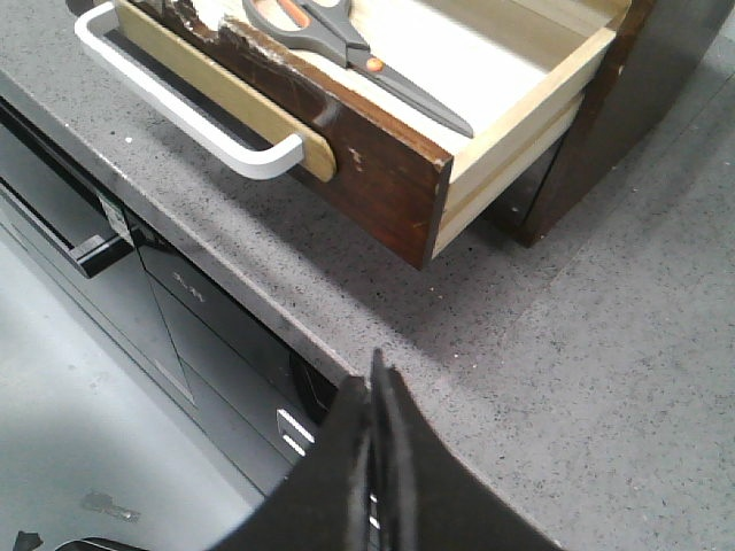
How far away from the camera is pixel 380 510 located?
0.096 meters

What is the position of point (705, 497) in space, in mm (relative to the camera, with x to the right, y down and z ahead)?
(202, 140, 337)

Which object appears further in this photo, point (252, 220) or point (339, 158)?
point (252, 220)

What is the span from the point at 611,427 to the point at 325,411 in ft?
0.740

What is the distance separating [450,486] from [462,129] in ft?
0.919

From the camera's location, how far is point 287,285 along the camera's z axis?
399mm

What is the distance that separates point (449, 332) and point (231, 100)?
8.11 inches

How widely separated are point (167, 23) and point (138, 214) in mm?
211

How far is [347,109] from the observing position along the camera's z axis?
237mm

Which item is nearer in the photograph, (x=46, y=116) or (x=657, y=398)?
(x=657, y=398)

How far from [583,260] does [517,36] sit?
17.3 cm

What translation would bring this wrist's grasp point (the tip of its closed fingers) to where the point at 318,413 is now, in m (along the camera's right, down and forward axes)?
(-0.043, 0.102, 0.385)

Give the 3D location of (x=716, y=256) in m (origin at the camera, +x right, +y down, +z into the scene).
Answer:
(0.279, -0.004, 0.453)

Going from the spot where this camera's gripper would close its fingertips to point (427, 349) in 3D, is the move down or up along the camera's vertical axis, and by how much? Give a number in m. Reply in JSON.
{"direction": "down", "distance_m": 0.027}

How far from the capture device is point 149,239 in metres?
0.530

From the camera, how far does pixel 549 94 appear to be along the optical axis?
26.9 centimetres

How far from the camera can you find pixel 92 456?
1190mm

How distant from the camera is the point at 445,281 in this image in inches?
16.19

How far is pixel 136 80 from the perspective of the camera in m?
0.291

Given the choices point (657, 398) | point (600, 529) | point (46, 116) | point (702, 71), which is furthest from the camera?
point (702, 71)

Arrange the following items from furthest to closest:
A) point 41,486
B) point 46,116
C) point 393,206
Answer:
point 41,486, point 46,116, point 393,206

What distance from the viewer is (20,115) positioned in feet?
1.894

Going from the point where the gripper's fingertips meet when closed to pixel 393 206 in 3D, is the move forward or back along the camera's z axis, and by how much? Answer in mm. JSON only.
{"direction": "forward", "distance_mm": 139}

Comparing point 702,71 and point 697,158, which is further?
point 702,71

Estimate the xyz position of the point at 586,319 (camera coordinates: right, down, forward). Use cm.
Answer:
(15.8, 4.1, 40.4)

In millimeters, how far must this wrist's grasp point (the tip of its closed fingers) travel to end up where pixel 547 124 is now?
230

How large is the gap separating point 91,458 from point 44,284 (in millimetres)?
482
